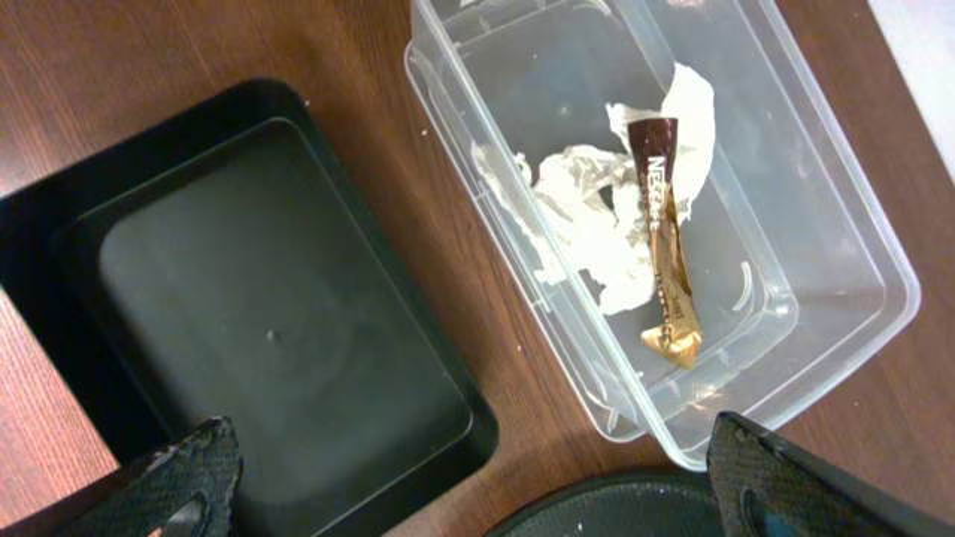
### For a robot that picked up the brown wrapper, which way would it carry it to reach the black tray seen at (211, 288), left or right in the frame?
left

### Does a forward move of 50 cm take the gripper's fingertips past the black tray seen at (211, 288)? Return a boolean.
true

